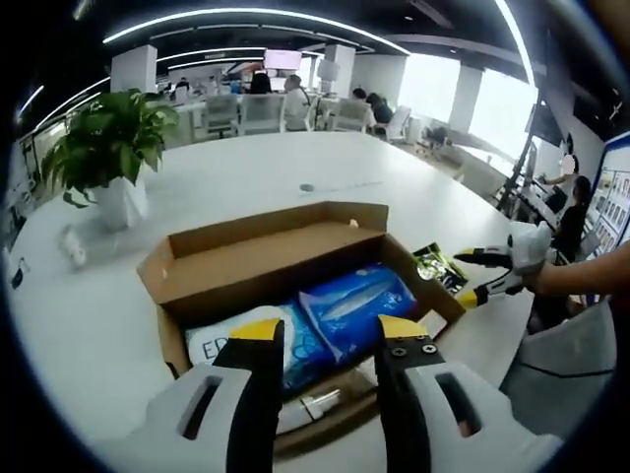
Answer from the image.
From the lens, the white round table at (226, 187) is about 49.0 centimeters away.
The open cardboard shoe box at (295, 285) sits 23.0 centimeters from the camera.
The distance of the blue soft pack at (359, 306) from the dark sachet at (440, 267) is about 23.6 centimeters.
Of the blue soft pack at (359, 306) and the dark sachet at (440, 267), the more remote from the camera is the dark sachet.
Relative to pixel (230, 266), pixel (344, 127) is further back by 258.0 centimeters.
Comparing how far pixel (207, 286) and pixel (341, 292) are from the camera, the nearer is pixel (207, 286).
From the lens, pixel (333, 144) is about 88.4 centimeters away.
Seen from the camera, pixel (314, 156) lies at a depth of 72.4 centimeters.
